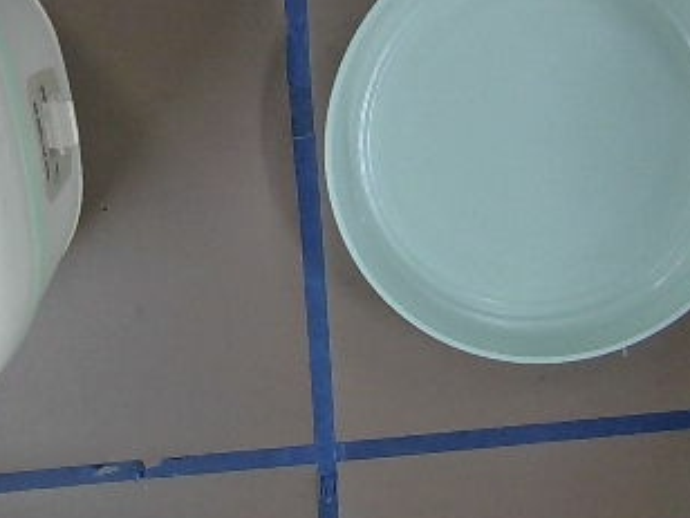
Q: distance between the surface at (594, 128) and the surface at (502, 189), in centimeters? Around 4.9 centimeters.
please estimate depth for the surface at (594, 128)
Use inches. Around 18.5 inches.
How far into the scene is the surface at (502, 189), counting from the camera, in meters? Around 0.473 meters.
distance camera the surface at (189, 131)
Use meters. Around 0.461 meters.
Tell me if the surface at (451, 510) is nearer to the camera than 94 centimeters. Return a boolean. True
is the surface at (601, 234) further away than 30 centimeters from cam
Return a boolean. True
